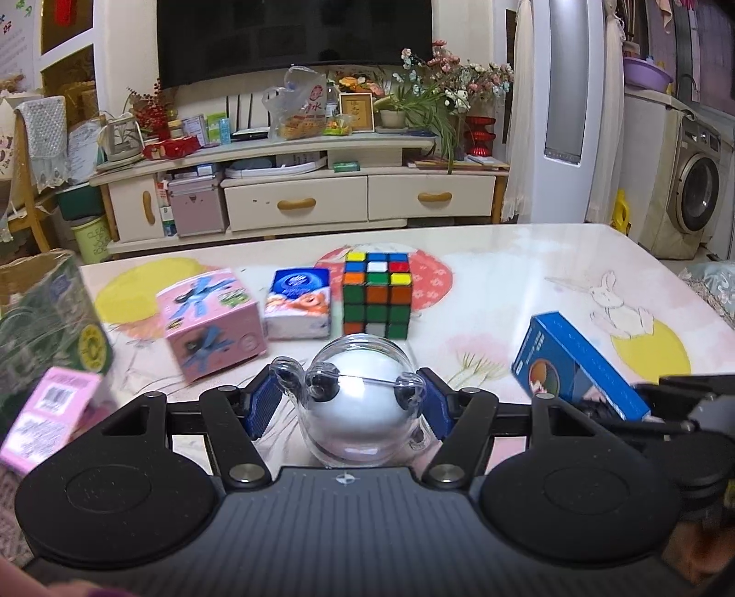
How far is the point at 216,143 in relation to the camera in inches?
43.31

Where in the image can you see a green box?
[52,330]

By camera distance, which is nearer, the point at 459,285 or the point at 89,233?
the point at 459,285

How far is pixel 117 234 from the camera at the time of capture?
110.1 cm

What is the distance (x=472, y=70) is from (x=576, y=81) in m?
0.432

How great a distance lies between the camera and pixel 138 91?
3.327 ft

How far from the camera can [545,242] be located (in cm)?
36.1

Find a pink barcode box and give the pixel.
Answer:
(52, 414)

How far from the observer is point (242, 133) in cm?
113.3

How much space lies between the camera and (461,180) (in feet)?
3.738

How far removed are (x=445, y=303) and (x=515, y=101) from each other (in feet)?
3.867

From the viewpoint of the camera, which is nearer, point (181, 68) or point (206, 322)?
point (206, 322)

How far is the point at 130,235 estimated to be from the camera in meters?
1.099

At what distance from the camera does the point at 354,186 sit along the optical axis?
1.112m

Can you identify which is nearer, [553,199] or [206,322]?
[206,322]

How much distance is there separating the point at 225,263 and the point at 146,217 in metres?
1.003

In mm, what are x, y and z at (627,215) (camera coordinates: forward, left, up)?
(1126, -1269, 352)

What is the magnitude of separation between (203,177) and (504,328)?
3.550 ft

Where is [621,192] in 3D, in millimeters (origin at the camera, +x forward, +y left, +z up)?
(1129, -1254, 462)

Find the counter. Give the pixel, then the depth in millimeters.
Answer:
[504,256], 330 millimeters
